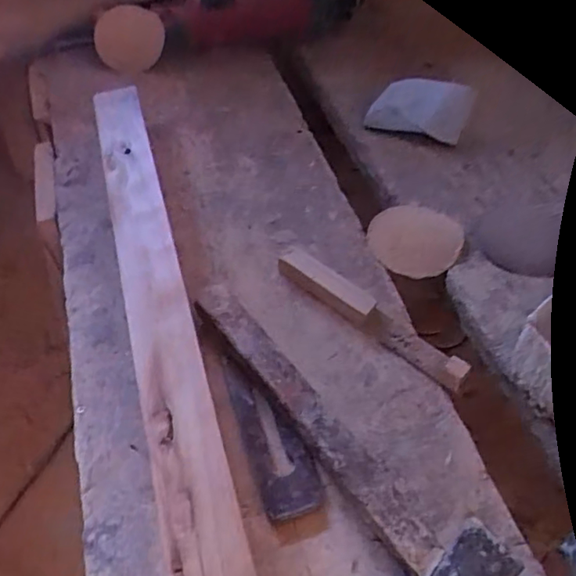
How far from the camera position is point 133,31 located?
83.8cm

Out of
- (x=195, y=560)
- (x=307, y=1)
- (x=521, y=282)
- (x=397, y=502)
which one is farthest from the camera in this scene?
(x=307, y=1)

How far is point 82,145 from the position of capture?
0.731 meters

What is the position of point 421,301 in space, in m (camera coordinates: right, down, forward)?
(0.298, 0.031, 1.281)

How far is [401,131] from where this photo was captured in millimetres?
674

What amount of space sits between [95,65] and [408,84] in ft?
1.698

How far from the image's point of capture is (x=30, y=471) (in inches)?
45.17

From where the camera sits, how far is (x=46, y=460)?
115.5 cm

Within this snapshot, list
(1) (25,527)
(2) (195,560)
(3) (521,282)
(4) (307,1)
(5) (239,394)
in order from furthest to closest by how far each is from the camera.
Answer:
(1) (25,527) > (4) (307,1) > (3) (521,282) > (5) (239,394) > (2) (195,560)

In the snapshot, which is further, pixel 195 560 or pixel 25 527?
pixel 25 527

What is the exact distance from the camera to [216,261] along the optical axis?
1.924 feet

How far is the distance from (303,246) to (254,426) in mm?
199

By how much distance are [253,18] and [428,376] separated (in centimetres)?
57.7

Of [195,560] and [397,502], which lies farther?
[397,502]

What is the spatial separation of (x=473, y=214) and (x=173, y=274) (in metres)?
0.315

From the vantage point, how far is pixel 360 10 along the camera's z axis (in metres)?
0.783

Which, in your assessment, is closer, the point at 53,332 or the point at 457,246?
the point at 457,246

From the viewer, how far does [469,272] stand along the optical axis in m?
0.556

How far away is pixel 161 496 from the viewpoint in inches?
14.85

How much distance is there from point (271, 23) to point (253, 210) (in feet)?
1.148

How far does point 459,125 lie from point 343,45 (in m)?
0.246

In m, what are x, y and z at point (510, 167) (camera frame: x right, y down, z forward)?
(0.249, -0.134, 0.641)

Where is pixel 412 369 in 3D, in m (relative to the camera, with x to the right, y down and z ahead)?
(0.107, 0.070, 0.493)
